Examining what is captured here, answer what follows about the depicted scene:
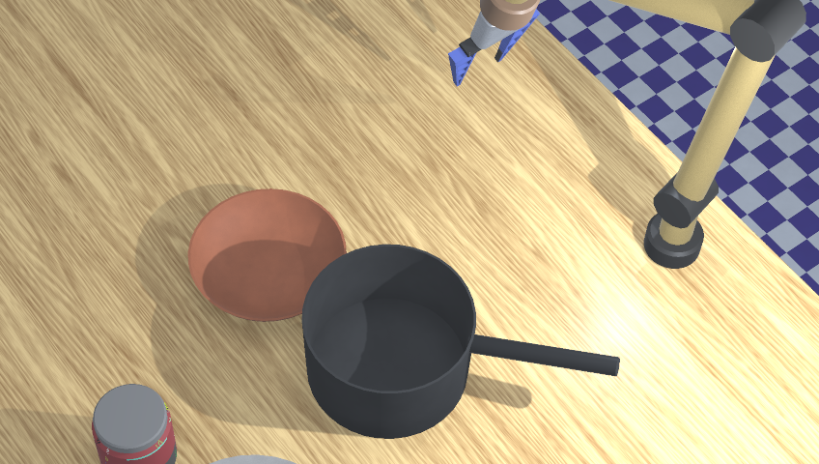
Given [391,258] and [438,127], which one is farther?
[438,127]

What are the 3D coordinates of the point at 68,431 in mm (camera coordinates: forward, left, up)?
(1946, 398, -232)

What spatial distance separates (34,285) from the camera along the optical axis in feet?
6.75

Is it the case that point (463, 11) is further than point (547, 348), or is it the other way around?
point (463, 11)

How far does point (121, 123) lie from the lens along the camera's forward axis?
2.20 meters

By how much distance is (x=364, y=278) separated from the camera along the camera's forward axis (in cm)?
201.3

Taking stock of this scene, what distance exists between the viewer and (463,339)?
2.01m

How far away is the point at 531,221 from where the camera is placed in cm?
213.1

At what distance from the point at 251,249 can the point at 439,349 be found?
0.896 ft

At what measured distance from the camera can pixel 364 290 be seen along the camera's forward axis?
203.3 centimetres

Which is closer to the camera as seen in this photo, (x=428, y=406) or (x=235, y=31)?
(x=428, y=406)

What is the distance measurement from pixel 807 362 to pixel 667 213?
249mm

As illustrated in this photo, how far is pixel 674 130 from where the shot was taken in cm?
310.2

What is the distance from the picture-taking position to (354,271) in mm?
1992

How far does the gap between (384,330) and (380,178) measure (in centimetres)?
23.1

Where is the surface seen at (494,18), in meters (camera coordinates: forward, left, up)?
(1.969, -0.100, 0.251)

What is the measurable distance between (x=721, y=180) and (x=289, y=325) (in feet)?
4.11
